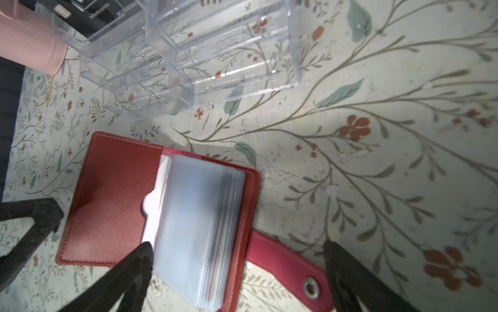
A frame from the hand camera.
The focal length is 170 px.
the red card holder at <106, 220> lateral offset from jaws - Left: 11.4 centimeters
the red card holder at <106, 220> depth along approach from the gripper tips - 4.4 centimeters
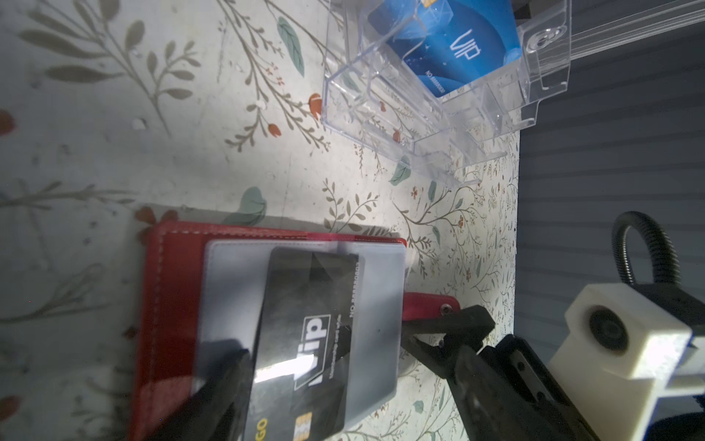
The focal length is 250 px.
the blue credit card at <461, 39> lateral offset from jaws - Right: 5.9 centimeters
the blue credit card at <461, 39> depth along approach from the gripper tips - 9.9 centimeters
